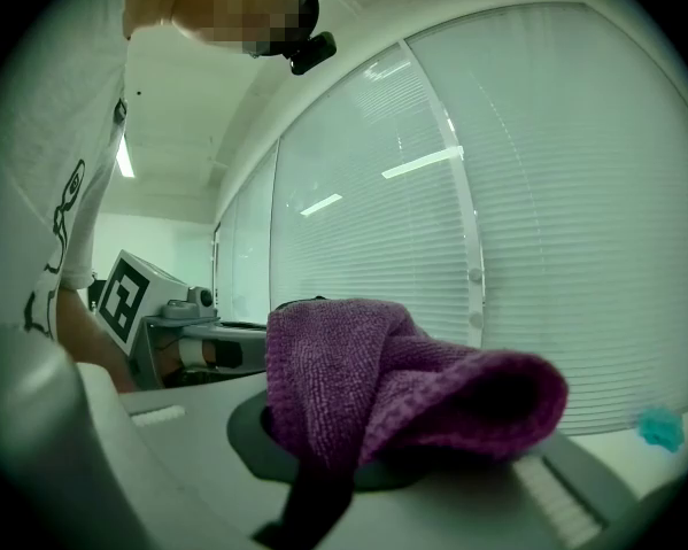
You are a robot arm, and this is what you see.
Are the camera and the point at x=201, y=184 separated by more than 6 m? No
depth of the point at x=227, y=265 2.07 m
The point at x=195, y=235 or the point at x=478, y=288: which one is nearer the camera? The point at x=478, y=288
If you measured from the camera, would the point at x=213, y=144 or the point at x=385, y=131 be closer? The point at x=385, y=131
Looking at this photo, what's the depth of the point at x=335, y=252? 0.71 m
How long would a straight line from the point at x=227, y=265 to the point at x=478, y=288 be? 2.55 m
